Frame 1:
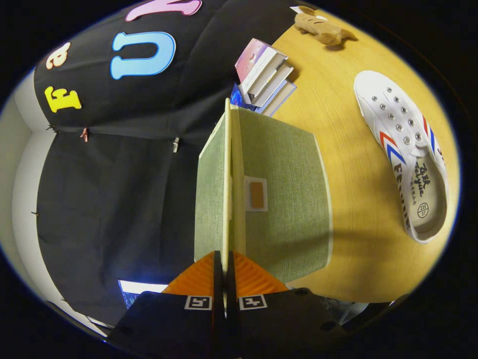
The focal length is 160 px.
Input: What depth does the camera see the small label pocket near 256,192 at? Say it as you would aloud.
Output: one hundred seventy-nine millimetres
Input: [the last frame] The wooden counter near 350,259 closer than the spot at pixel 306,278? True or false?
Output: true
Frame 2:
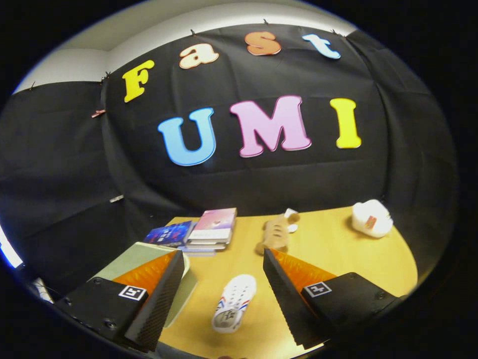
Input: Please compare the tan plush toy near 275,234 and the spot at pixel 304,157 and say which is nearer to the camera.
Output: the tan plush toy near 275,234
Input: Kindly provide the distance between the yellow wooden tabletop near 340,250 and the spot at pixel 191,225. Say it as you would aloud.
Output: six hundred forty-one millimetres
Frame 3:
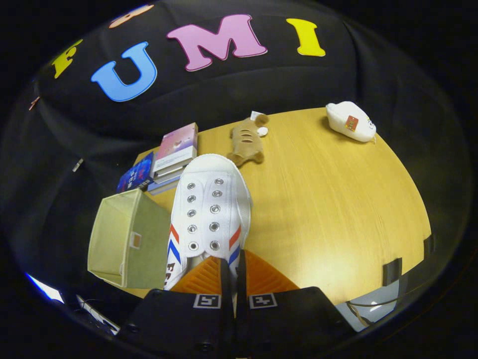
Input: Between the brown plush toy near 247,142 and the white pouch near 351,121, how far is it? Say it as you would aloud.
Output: three hundred forty-eight millimetres
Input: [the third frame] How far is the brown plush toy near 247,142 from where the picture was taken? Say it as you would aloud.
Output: five hundred seven millimetres
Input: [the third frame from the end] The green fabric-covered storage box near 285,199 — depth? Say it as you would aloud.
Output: one hundred ninety-seven millimetres
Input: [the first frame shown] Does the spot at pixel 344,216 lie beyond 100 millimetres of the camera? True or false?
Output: true
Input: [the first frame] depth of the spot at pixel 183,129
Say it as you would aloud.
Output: nine hundred sixty-five millimetres
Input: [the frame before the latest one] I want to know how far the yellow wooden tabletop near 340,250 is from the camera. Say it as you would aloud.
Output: four hundred forty-four millimetres
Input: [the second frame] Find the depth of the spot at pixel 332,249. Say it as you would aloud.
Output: four hundred sixty-one millimetres
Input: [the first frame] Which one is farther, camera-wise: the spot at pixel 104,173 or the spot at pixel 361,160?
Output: the spot at pixel 104,173
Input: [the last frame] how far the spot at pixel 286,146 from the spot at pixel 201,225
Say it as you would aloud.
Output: four hundred seventy-five millimetres
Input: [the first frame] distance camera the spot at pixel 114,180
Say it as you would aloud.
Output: eight hundred thirteen millimetres
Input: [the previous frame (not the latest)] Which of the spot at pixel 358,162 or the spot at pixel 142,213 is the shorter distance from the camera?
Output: the spot at pixel 358,162
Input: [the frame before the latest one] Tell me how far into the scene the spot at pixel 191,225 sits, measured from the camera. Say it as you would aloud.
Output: seven hundred seven millimetres
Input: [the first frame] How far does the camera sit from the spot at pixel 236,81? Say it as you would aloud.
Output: six hundred fifty-nine millimetres
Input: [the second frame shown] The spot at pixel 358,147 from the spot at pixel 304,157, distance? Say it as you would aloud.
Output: three hundred thirty-one millimetres
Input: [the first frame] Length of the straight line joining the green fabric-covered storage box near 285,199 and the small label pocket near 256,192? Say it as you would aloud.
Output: forty-five millimetres
